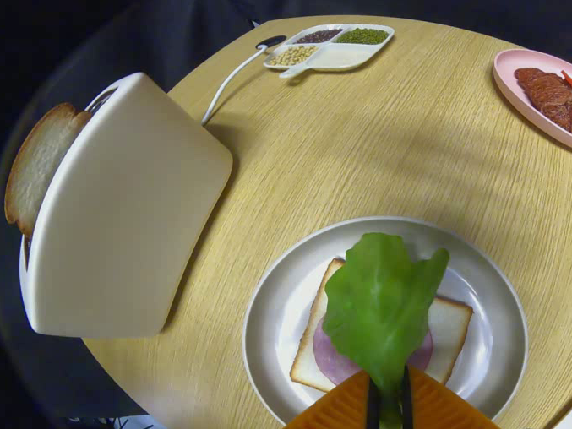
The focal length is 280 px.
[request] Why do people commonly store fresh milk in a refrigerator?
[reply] Cold temperatures slow the growth of bacteria, which keeps the milk from spoiling quickly.
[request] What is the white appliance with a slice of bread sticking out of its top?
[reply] A toaster
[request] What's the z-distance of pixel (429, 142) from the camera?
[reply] Roughly 22.7 centimeters.
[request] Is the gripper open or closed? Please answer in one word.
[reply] Closed
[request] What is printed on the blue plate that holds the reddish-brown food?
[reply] The plate holding the reddish-brown food is pink, not blue.
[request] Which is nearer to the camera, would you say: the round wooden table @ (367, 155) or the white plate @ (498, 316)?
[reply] The white plate.
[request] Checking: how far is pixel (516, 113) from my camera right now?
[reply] Roughly 20.9 centimeters.
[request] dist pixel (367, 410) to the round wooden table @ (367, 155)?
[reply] Roughly 22.7 centimeters.
